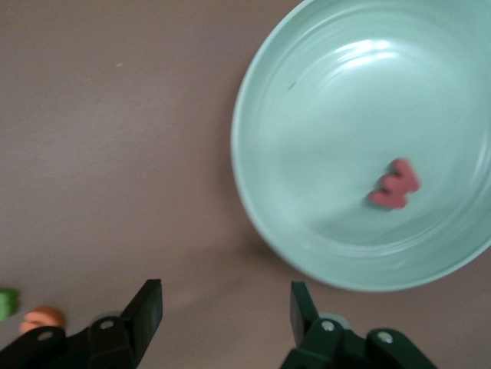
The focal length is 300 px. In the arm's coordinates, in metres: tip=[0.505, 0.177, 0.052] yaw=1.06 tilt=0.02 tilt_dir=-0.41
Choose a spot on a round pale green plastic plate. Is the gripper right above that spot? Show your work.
Round pale green plastic plate: pixel (357, 84)
Going straight down, the gripper lands at: (232, 255)
Gap right in the image ≈ 0.087 m
Gap up in the image ≈ 0.121 m
Image right, in the arm's axes = (cos(yaw), sin(yaw)) = (cos(1.06), sin(1.06)) = (0.489, 0.872)
Image up, in the arm's axes = (-sin(yaw), cos(yaw)) = (-0.872, 0.489)
Move = gap right * image right + gap up * image up = 0.087 * (0.489, 0.872) + 0.121 * (-0.872, 0.489) = (-0.063, 0.135) m
Target = tip + move = (0.505, 0.177) + (-0.063, 0.135) = (0.442, 0.312) m
Distance to move = sqrt((-0.063)^2 + 0.135^2) = 0.149 m
Lined up (within 0.02 m)? 0.149 >= 0.02, so no
